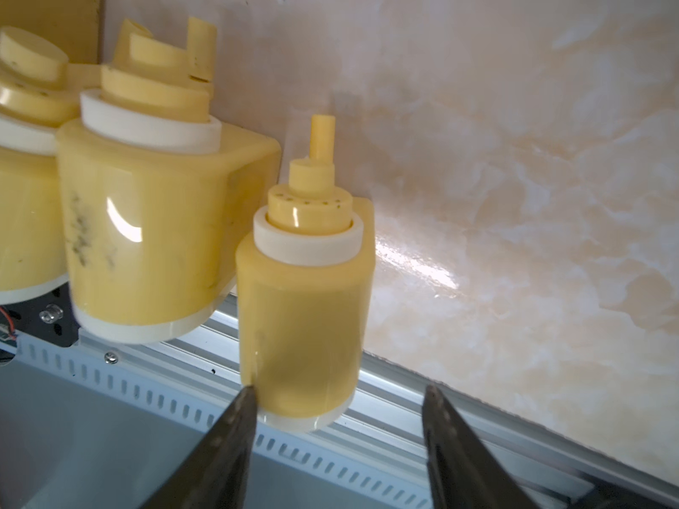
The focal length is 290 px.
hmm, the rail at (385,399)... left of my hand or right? right
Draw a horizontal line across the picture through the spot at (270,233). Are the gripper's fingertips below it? yes
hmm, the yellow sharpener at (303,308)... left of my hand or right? left
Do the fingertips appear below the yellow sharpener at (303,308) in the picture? yes
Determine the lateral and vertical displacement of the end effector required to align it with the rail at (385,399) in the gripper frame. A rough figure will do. 0.03 meters to the right, 0.10 meters down
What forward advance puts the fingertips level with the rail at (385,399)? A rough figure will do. about 0.08 meters
